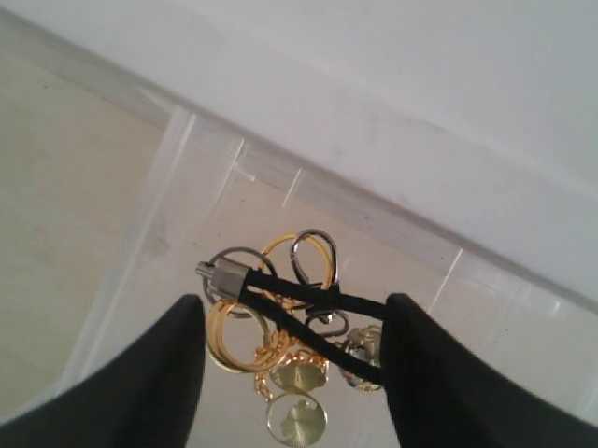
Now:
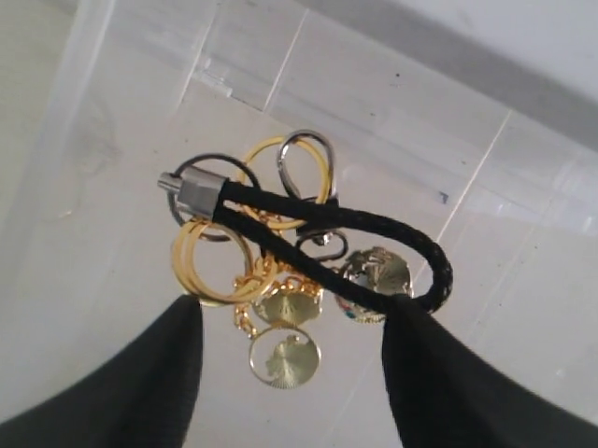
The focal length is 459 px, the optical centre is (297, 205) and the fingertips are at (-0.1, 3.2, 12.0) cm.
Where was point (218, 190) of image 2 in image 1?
[243, 277]
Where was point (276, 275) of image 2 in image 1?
[289, 348]
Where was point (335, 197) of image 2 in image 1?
[337, 284]
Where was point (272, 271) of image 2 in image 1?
[286, 344]
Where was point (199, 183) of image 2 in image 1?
[228, 270]
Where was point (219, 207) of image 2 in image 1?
[243, 290]
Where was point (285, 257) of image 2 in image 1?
[296, 332]
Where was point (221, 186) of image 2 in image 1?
[246, 274]
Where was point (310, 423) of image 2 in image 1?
out of view
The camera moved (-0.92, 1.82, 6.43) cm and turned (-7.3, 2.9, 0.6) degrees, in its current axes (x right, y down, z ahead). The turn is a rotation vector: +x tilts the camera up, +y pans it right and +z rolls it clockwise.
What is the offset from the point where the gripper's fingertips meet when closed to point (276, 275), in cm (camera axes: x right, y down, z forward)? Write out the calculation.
Same point in image 1: (289, 348)
Lens distortion: small, but the shift is too small to rely on once the turn is undone
Depth ≈ 15.4 cm
Right of the camera = (x − centre x) × depth / focal length = (276 − 297) × 15.4 / 459 = -0.7 cm
Down from the camera = (y − centre y) × depth / focal length = (275 − 205) × 15.4 / 459 = 2.3 cm
From the fingertips = (right, down, depth) − fingertips = (-0.7, 2.3, 15.4) − (-0.1, 3.2, 12.0) = (-0.6, -0.9, 3.4) cm
Between the fingers? no
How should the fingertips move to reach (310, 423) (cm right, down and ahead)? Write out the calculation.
Same point in image 1: out of view, so can't triangulate
Depth ≈ 31.1 cm
Right of the camera ≈ 0.9 cm
Down from the camera ≈ 14.6 cm
From the fingertips = (right, down, depth) − fingertips = (0.9, 14.6, 31.1) − (-0.1, 3.2, 12.0) = (1.0, 11.4, 19.1) cm
Between the fingers? no
